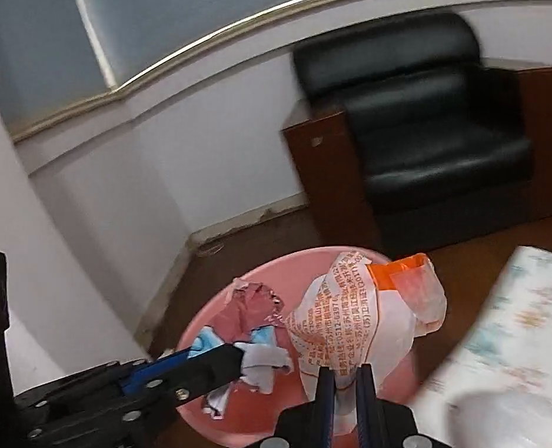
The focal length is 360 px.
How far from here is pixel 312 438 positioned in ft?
0.255

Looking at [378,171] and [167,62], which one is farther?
[167,62]

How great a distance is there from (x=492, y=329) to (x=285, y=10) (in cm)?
161.1

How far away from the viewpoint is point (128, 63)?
1.637 metres

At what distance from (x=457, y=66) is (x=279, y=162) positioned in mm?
965

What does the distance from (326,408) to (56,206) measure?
137.8 cm

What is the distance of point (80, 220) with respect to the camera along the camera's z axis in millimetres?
1283

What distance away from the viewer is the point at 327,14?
1.434 meters

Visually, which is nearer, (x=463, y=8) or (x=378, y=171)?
(x=378, y=171)

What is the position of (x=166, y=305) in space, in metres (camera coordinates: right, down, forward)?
(-0.520, 0.358, 1.610)

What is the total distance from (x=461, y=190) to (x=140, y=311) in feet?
4.356

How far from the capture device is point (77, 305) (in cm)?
88.8

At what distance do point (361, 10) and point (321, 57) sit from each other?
318 mm

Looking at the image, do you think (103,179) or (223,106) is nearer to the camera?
(103,179)

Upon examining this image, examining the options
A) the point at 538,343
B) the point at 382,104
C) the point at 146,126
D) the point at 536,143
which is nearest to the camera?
the point at 538,343

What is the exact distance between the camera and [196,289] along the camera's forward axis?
1613 millimetres

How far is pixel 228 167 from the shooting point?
73.31 inches

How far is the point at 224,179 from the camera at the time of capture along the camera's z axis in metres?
1.896

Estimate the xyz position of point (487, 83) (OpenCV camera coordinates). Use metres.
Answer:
(0.704, -0.531, 1.055)

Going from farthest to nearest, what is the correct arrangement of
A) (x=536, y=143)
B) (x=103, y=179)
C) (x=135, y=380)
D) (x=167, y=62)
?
1. (x=167, y=62)
2. (x=103, y=179)
3. (x=536, y=143)
4. (x=135, y=380)

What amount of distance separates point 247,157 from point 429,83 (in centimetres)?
94.3

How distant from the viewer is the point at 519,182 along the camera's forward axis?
95.6 centimetres

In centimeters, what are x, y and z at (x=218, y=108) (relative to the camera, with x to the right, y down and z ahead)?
(-30.0, -57.3, 172.3)
